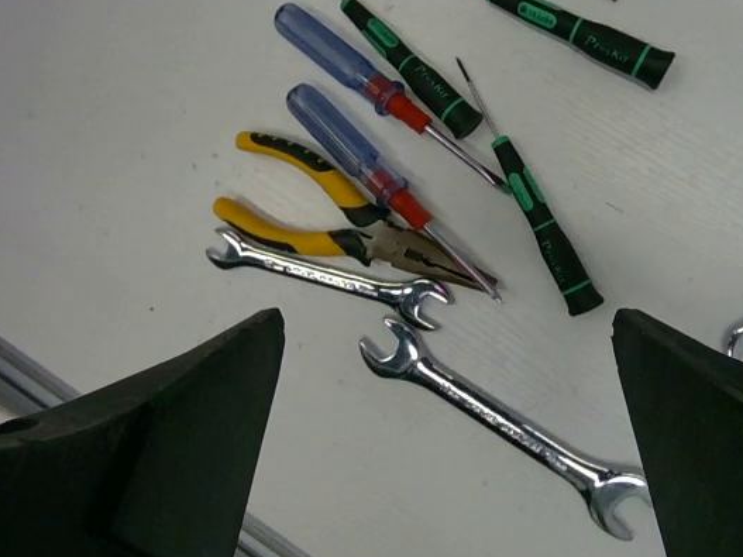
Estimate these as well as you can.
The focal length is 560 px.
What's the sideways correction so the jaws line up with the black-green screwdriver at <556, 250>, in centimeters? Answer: right 5.4
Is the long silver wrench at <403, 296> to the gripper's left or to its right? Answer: left
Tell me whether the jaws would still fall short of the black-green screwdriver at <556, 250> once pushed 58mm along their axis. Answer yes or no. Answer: yes
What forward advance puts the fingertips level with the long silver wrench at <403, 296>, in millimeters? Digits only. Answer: 97
